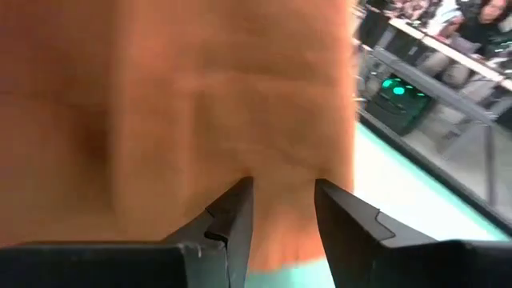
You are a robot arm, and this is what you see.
Based on the wrist camera, what up or down move of the end effector aligns it with the orange cloth at pixel (171, 96)? Answer: Moving 3.7 centimeters up aligns it.
how much do we shift the wrist sideways to center the fingers on the orange cloth at pixel (171, 96) Answer: 4.7 centimeters to the left.
How deep is the orange cloth at pixel (171, 96) relative to the fingertips, in the gripper's pointing direction? Answer: About 1.2 centimeters along the axis.
